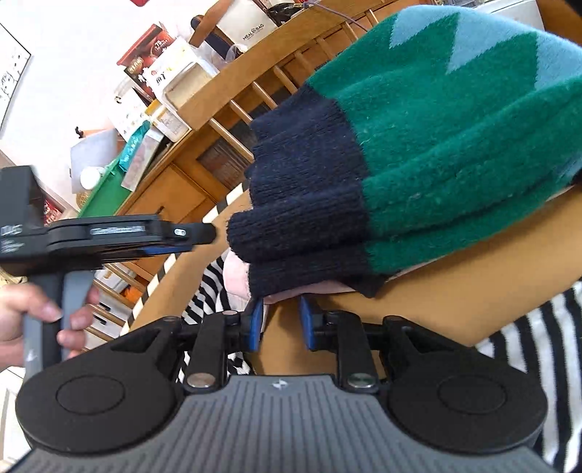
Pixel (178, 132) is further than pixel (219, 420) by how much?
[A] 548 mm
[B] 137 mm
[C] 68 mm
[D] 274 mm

[A]

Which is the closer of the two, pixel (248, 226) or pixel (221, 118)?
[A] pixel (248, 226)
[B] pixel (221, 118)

[A]

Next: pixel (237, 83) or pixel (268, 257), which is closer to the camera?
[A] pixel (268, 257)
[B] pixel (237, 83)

[A]

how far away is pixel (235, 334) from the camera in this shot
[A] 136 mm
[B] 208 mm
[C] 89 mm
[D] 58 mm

[C]

